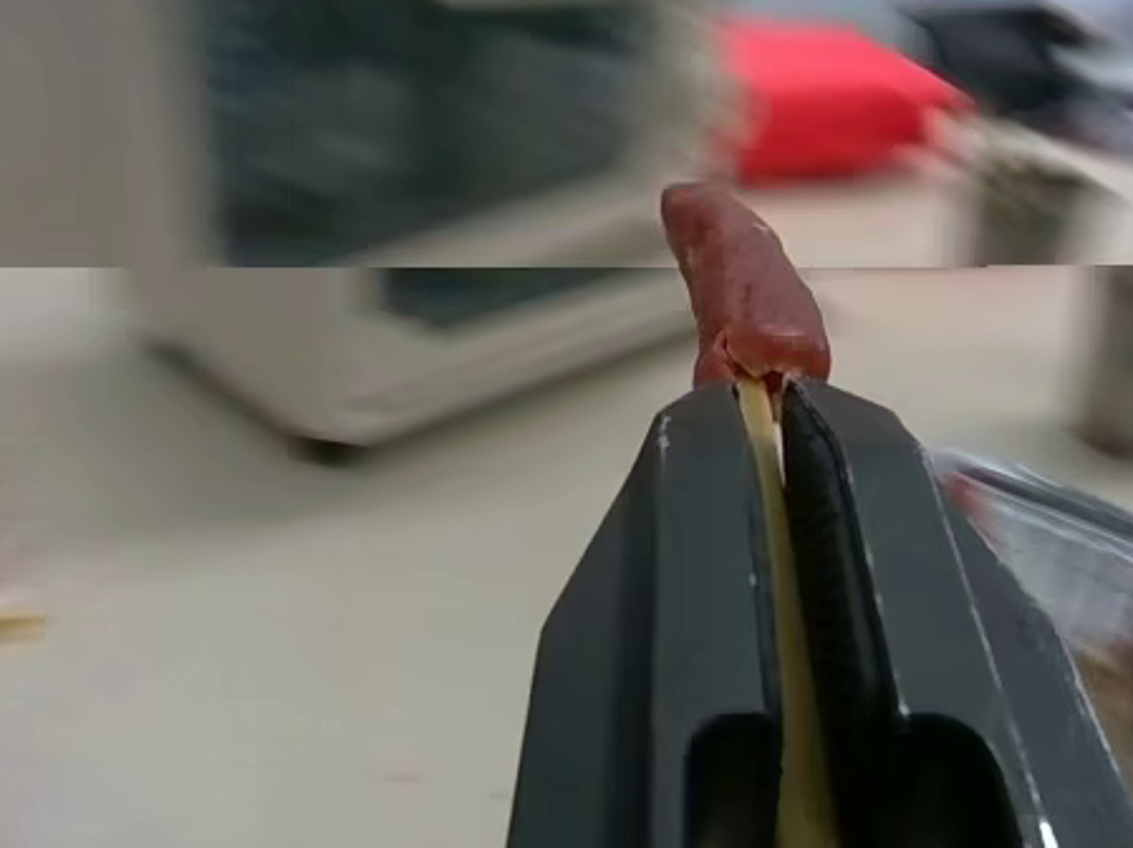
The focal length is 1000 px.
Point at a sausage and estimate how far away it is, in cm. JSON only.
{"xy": [760, 326], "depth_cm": 11.1}
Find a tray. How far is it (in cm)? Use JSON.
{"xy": [1098, 566], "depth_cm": 32.3}
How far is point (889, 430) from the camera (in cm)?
8.0
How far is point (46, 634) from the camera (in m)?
0.262
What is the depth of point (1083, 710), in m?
0.062
